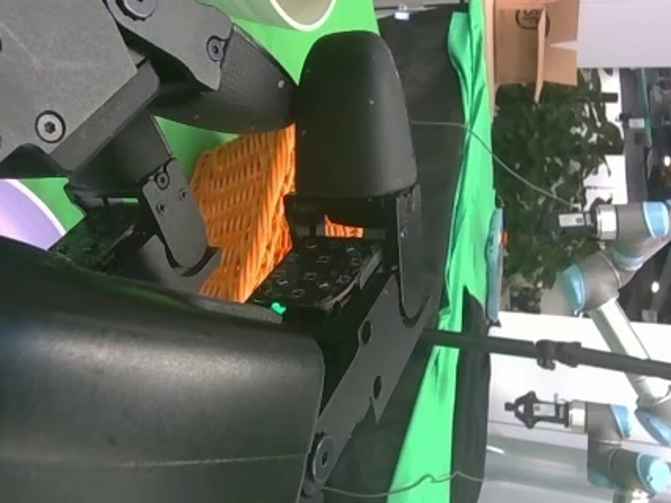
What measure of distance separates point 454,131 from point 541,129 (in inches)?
142.42

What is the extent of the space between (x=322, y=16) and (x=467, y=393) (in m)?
0.967

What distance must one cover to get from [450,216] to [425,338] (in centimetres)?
24.2

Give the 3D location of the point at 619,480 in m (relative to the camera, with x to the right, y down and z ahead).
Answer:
(0.615, 0.493, 1.358)

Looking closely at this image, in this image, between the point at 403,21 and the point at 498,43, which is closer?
the point at 403,21

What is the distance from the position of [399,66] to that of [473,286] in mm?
542

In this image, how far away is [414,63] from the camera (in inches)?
49.25

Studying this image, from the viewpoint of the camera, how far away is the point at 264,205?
351mm

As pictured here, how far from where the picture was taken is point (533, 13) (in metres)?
2.235

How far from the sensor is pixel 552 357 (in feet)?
2.879

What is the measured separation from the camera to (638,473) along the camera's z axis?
4.412 ft

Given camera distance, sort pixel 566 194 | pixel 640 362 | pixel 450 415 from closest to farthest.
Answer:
pixel 640 362, pixel 450 415, pixel 566 194

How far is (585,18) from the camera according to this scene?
2515 millimetres

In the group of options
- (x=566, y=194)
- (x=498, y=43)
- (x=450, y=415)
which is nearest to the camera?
(x=450, y=415)

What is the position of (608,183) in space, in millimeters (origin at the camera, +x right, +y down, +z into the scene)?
(2027, -509, 4502)

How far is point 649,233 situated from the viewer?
1.235m

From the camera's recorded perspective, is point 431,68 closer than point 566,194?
Yes

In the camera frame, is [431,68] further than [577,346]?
Yes

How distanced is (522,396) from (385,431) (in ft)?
2.461

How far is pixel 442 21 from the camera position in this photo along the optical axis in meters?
1.291

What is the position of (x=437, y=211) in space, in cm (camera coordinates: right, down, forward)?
(18.0, -7.2, 107.8)

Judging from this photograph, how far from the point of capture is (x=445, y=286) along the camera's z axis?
1024 mm

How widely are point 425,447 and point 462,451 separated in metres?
0.275
